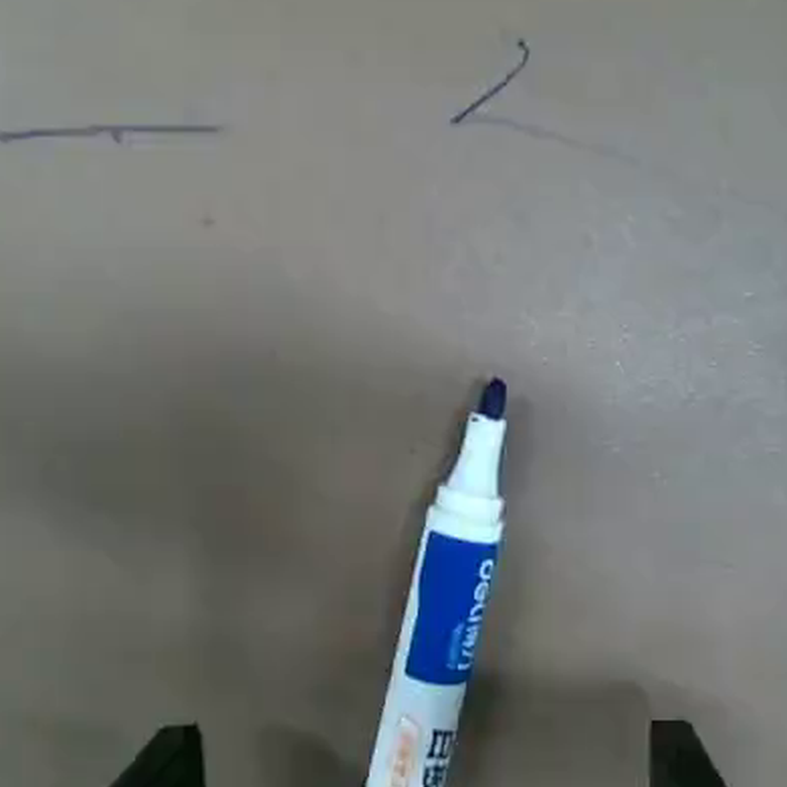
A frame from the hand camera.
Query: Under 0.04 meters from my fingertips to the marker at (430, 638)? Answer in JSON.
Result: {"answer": true}
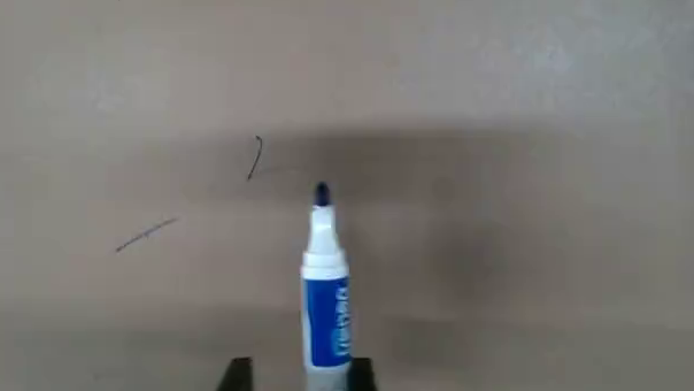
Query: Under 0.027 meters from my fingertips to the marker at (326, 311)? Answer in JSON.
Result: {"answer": false}
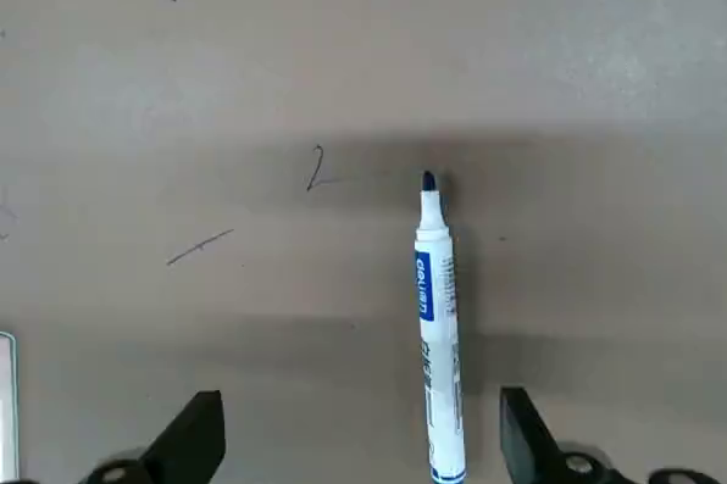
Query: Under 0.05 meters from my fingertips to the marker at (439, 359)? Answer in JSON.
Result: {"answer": true}
